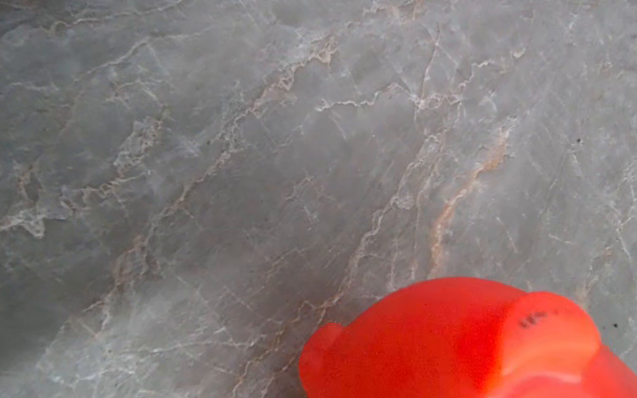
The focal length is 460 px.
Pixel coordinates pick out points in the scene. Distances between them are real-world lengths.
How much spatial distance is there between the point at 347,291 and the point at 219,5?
118 millimetres

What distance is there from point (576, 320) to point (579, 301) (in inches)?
7.25

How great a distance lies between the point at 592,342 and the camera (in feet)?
0.351

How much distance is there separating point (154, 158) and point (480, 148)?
163 mm

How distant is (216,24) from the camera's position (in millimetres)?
177

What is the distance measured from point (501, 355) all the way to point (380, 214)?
108 mm

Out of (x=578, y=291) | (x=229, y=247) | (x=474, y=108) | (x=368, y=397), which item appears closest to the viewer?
(x=368, y=397)

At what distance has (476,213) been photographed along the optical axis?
9.13 inches

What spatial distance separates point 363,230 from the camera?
198 millimetres

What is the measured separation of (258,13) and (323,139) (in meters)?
0.054

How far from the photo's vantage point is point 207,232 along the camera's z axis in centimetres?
16.5

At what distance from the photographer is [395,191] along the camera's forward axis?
208mm

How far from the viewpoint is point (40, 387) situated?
136 mm

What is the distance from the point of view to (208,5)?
17.6cm

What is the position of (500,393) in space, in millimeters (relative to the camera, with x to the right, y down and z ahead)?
(40, 40, 99)

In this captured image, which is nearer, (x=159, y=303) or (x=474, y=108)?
(x=159, y=303)

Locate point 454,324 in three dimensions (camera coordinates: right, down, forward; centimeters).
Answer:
(3.3, 2.9, 11.1)

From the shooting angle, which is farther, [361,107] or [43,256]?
[361,107]

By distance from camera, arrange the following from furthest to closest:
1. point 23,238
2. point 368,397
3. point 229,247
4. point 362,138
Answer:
1. point 362,138
2. point 229,247
3. point 23,238
4. point 368,397

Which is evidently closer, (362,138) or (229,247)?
(229,247)

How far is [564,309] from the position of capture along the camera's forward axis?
106 millimetres

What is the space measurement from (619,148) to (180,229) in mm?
291

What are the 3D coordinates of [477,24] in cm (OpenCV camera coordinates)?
(8.7, -8.9, 25.0)
